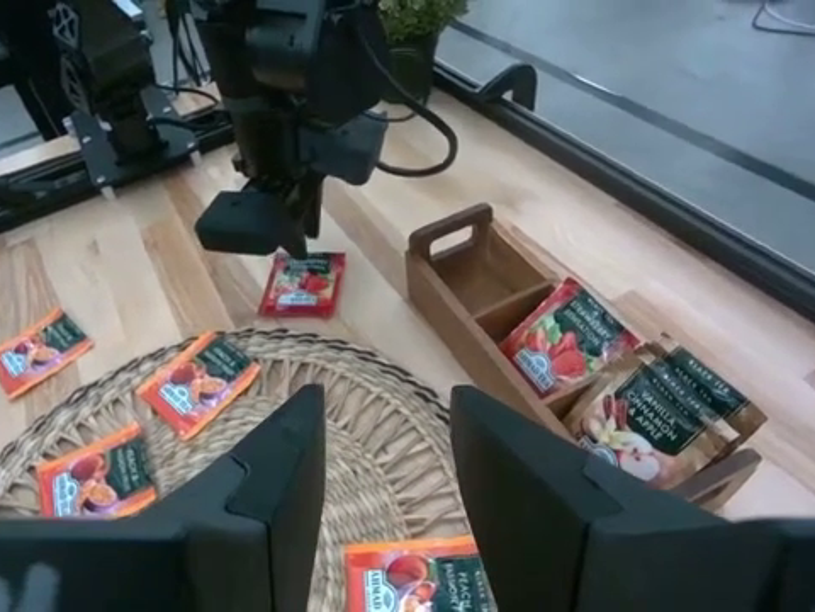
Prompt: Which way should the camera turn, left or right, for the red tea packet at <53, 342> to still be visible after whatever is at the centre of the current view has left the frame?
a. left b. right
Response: a

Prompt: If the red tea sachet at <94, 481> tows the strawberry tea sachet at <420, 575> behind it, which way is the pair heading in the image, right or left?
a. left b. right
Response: a

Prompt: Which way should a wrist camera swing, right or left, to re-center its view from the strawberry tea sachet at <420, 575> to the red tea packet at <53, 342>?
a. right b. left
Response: b

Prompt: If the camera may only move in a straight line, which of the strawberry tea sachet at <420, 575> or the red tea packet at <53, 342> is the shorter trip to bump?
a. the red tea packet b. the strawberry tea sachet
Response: b

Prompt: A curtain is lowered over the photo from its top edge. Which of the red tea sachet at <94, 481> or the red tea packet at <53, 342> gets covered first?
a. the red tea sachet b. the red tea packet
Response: b

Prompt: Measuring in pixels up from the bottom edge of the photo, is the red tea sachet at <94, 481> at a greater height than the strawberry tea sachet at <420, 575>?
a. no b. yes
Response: b

